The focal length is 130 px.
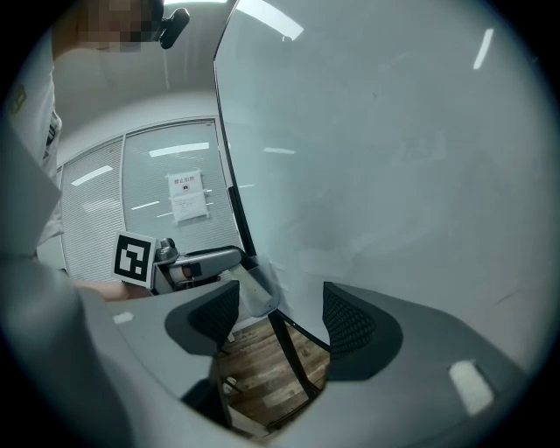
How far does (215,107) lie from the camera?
1218 millimetres

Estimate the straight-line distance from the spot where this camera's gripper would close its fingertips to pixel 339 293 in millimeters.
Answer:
57

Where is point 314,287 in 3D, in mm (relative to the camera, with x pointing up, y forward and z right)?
(-83, 153, 43)

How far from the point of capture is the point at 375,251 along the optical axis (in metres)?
0.084

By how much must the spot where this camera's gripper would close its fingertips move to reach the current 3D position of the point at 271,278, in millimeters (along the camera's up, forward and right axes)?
(-50, 121, -9)

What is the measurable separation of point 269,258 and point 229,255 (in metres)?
0.082

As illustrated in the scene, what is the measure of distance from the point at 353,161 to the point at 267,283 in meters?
0.220

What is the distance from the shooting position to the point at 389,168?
6.4 cm

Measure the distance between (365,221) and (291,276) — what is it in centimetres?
14.0

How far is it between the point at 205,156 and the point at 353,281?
153.4 centimetres

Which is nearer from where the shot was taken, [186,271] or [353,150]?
[353,150]

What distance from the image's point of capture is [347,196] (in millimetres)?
93

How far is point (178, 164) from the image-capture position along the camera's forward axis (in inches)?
41.11

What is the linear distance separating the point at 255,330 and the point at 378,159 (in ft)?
5.218

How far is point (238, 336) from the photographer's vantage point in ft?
3.446

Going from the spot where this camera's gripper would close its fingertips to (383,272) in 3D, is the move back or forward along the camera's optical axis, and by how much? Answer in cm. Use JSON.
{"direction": "back", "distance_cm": 2.6}

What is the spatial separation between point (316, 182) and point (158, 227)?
138.5 centimetres

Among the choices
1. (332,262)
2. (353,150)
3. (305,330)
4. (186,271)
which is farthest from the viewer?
(305,330)

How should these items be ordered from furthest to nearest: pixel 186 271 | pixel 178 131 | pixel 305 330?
pixel 178 131 → pixel 305 330 → pixel 186 271

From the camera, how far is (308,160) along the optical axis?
115 mm

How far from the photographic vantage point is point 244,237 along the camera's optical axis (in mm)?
304

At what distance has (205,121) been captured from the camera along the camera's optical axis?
1171 mm

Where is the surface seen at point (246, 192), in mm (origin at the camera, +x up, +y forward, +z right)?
(58, 253, -67)

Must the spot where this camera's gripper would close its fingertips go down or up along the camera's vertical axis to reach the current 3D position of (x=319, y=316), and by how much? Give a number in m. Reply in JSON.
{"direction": "down", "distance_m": 0.079}

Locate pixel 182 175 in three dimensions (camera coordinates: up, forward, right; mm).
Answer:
(438, 1052, -929)

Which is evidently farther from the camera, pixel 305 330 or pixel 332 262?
pixel 305 330

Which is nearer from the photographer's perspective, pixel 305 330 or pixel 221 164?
pixel 305 330
